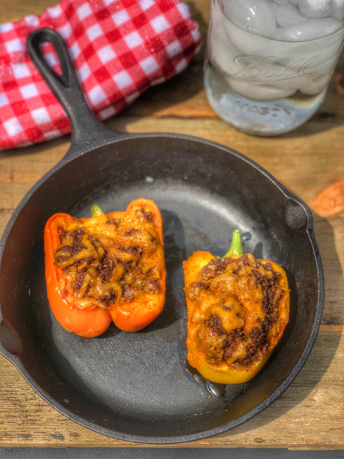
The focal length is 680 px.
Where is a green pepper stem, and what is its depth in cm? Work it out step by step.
Pixel: (235, 246)
Endpoints: (232, 257), (239, 230)
Span in the image = sqrt((239 - 232)**2 + (257 - 230)**2) = 28 px
Actual span ~ 1.8 cm
Depth = focal length * actual span / span in the image = 680 * 1.8 / 28 = 43.7 cm
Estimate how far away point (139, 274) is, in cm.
42.4
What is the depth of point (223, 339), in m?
0.399
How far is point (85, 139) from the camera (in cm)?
45.4
